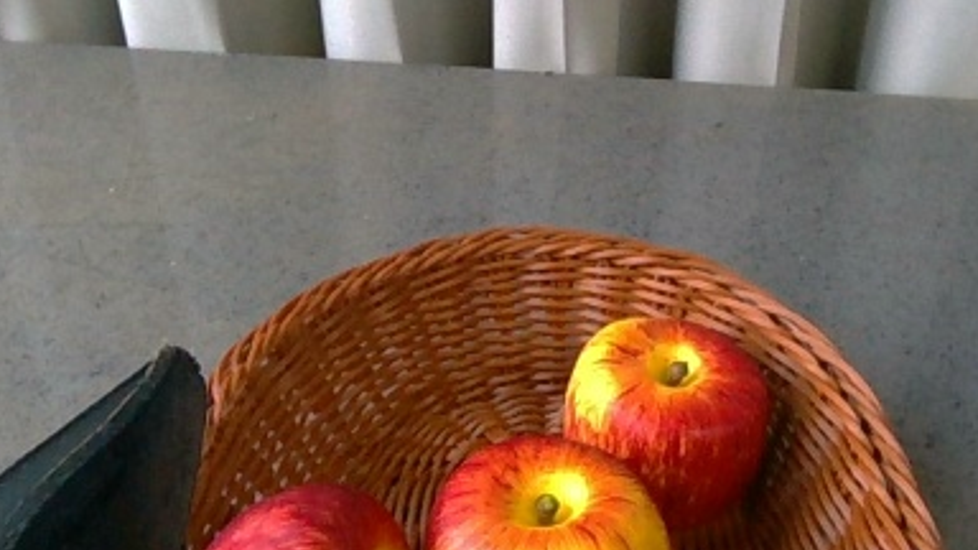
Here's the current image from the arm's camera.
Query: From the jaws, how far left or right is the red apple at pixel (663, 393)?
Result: 4.1 cm right
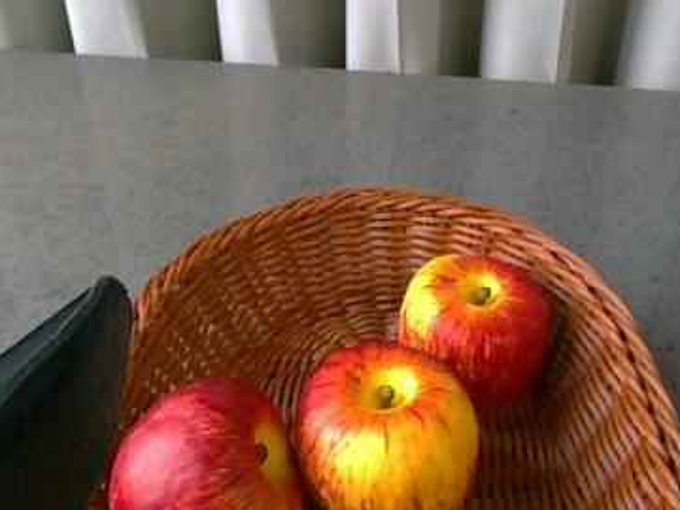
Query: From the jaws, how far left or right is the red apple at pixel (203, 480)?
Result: 6.1 cm left
